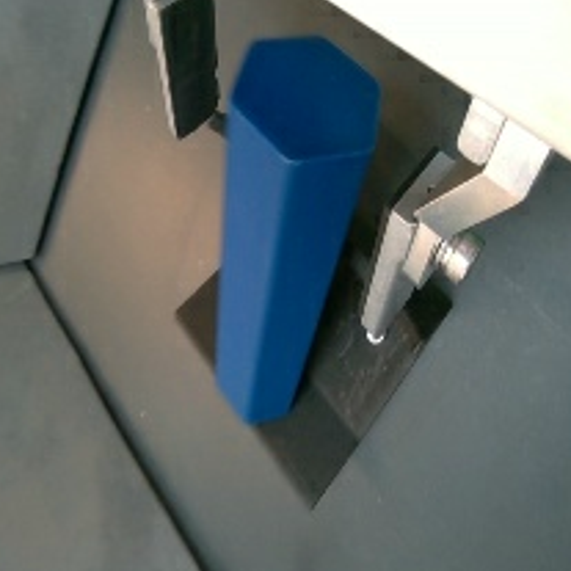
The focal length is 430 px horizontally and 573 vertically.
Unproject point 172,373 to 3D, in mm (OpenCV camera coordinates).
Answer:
(-86, 50, 323)

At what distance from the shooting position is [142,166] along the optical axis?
1.051ft

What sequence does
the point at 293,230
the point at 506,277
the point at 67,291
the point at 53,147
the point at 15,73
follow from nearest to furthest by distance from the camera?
the point at 293,230 < the point at 506,277 < the point at 15,73 < the point at 53,147 < the point at 67,291

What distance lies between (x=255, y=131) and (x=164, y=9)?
0.149ft

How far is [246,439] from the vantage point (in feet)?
0.966

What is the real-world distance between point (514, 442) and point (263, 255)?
153 millimetres

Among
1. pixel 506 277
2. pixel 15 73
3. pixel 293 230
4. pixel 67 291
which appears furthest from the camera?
pixel 67 291

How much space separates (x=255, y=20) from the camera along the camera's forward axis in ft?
0.872

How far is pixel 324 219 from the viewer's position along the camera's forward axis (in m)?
0.141

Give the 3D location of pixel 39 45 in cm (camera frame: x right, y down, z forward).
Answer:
(-18.9, -13.9, 31.6)

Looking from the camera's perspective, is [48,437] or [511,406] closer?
[511,406]

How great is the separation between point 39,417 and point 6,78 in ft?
0.681

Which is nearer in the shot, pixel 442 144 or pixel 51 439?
pixel 442 144

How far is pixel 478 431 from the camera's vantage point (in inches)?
8.88

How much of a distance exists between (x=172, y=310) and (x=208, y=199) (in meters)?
0.070

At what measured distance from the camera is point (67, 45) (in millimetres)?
319

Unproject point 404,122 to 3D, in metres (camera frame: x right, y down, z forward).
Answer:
(0.062, -0.064, 0.230)

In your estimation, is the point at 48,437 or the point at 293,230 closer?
the point at 293,230

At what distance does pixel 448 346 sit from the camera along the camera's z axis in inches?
9.01

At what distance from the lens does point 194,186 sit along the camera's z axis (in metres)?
0.299

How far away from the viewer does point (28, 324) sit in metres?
0.374

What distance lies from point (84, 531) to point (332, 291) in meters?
0.236

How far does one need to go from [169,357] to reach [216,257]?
74mm
